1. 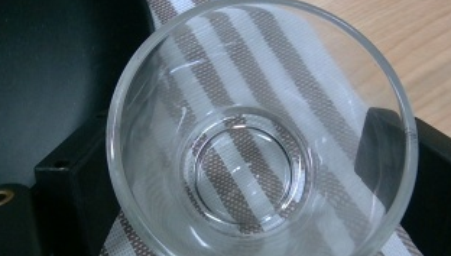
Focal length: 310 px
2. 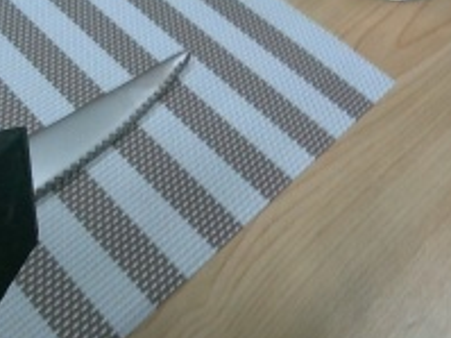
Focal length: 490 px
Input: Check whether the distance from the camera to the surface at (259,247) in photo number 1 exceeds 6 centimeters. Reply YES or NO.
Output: YES
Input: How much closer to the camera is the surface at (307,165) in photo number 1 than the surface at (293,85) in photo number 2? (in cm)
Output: 3.3 centimeters
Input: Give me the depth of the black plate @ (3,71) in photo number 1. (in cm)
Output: roughly 16.0 centimeters
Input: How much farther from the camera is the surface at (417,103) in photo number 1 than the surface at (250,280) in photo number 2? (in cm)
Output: 3.3 centimeters
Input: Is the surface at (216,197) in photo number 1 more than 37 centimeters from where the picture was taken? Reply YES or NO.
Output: NO
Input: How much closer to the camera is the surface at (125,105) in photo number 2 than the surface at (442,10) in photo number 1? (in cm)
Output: 2.8 centimeters
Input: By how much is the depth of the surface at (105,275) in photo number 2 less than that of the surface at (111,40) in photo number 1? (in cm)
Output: 2.4 centimeters
